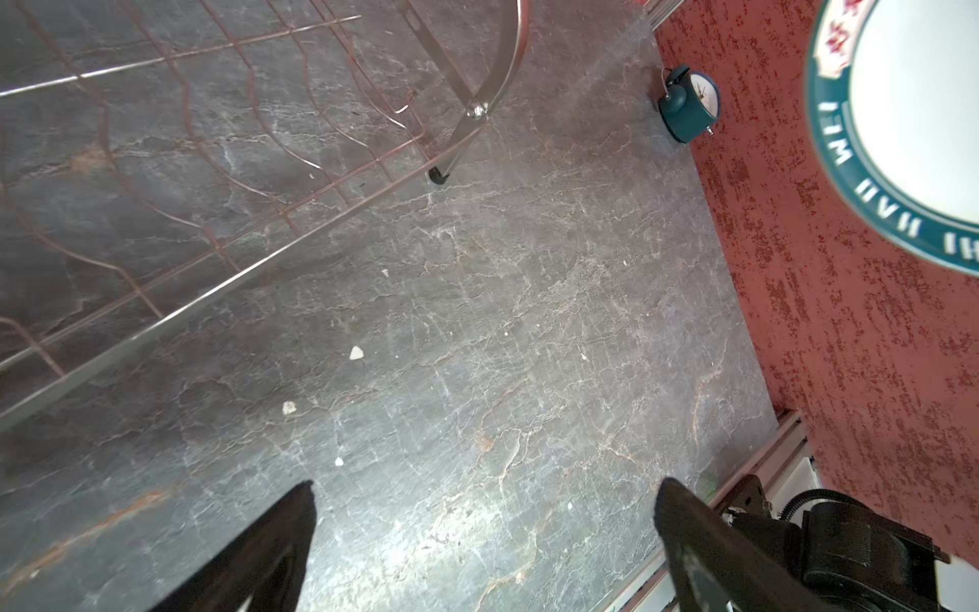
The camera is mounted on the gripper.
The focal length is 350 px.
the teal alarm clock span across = 99 mm
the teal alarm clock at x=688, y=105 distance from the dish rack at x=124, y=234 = 651 mm
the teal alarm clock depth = 520 mm
